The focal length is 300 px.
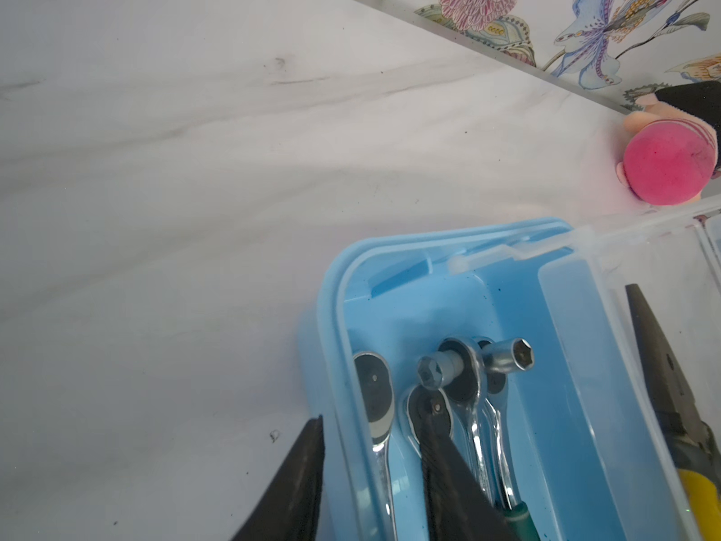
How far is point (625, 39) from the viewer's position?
350 mm

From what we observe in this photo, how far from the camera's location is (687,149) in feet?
1.016

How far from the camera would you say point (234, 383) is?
0.141 m

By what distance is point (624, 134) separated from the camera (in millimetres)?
396

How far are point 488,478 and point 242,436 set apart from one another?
5.16 inches

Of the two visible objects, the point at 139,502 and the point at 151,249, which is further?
the point at 151,249

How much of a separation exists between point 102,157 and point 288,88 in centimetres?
10.5

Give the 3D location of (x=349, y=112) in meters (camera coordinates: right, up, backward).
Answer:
(-0.007, 0.102, -0.206)

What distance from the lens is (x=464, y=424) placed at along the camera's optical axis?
168mm

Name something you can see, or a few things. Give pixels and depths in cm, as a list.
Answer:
- yellow-handled pliers (676, 407): 13.3 cm

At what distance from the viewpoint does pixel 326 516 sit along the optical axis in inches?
5.62

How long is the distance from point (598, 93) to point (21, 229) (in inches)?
24.46

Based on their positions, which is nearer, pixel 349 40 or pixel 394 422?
pixel 394 422

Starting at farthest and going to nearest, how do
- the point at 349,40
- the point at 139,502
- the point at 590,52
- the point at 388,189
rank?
the point at 590,52 > the point at 349,40 > the point at 388,189 > the point at 139,502

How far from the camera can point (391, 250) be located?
0.106 m

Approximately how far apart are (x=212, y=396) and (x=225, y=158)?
111 millimetres

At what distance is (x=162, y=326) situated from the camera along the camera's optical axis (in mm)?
135

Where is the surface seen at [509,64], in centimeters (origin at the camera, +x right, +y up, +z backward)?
(17.5, 22.6, -34.1)
